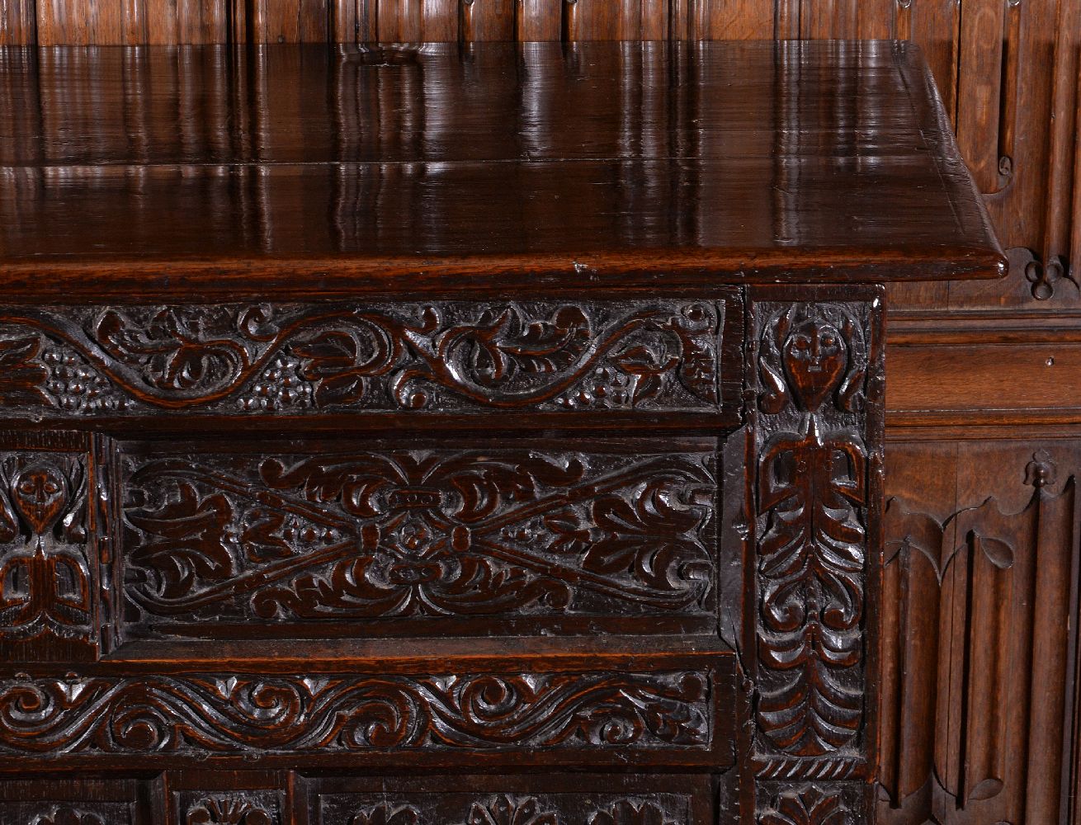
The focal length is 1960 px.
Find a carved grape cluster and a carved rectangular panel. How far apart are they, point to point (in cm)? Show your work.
Carved grape cluster: at (79, 384), depth ≈ 140.1 cm
Carved rectangular panel: at (417, 538), depth ≈ 145.5 cm
Offset across the image ≈ 26.3 cm
Depth offset = 145.5 - 140.1 = 5.4 cm
Total distance = √(offset across the image² + depth offset²) = √(26.3² + 5.4²) = 26.8 cm
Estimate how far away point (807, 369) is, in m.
1.400
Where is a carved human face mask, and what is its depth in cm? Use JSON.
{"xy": [814, 361], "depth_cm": 139.9}
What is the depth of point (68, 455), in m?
1.415
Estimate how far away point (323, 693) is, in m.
1.454
